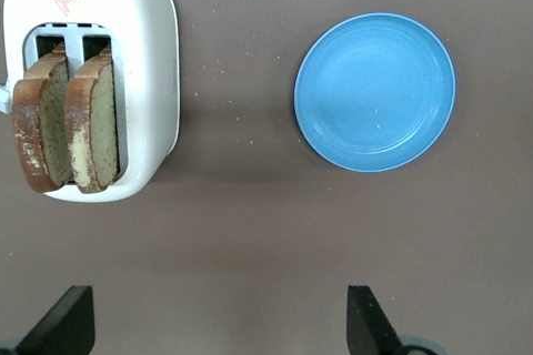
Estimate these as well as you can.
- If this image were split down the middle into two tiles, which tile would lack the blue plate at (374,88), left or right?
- Left
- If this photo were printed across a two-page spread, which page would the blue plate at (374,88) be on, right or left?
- Right
